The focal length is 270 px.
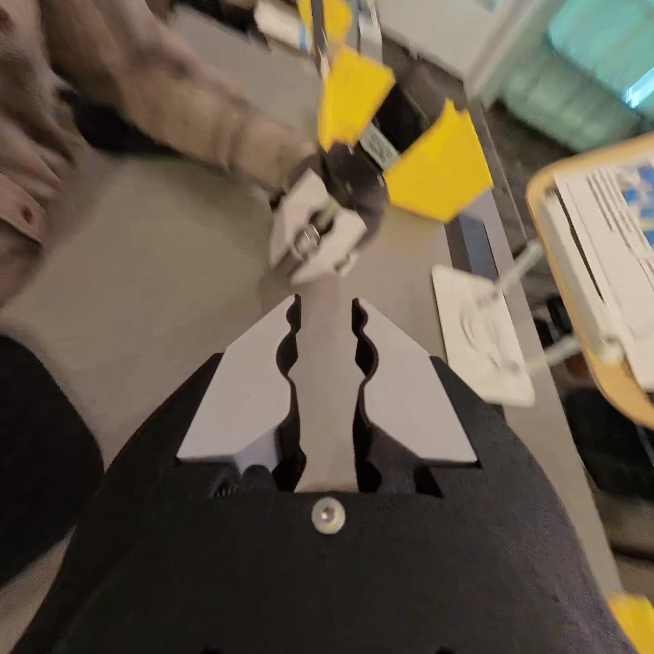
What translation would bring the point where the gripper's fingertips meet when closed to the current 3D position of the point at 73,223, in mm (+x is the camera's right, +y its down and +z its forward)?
(-278, -99, 148)

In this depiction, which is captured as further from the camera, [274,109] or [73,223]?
[274,109]

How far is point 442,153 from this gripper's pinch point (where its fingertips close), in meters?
0.638

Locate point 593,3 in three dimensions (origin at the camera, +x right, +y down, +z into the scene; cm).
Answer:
(337.5, -409.4, 347.0)

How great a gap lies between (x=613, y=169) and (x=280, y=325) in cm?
48.4

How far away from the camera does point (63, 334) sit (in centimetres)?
25.7

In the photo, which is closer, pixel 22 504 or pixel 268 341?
pixel 268 341

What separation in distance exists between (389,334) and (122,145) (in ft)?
1.433

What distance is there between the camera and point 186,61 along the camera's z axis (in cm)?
28.2

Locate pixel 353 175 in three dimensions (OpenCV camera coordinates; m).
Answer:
(0.025, -0.141, 0.255)

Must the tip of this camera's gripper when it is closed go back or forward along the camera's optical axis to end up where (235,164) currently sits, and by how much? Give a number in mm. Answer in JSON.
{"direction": "forward", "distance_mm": 176}

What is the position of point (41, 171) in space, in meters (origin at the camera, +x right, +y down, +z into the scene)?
(-0.263, -0.143, 0.252)

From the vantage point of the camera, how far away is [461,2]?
3602mm

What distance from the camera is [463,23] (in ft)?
12.332

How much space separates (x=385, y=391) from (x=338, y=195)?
0.744 feet

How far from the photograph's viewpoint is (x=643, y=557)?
4.121 feet

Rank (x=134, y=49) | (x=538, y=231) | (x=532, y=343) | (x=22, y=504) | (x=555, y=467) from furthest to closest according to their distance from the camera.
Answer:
1. (x=532, y=343)
2. (x=555, y=467)
3. (x=538, y=231)
4. (x=134, y=49)
5. (x=22, y=504)

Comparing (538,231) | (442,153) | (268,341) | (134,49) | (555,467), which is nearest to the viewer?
(268,341)

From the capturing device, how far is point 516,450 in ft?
0.214

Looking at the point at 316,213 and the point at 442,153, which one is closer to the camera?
the point at 316,213

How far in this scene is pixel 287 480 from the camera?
0.270m

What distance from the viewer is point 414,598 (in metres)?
0.041

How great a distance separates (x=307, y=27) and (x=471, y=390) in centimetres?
233.2

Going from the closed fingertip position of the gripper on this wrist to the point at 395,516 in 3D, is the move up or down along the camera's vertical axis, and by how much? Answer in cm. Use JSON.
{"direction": "down", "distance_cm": 4.9}

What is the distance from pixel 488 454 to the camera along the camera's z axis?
2.52 inches

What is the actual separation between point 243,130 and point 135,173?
0.533 feet

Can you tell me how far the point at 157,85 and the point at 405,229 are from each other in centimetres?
39.7
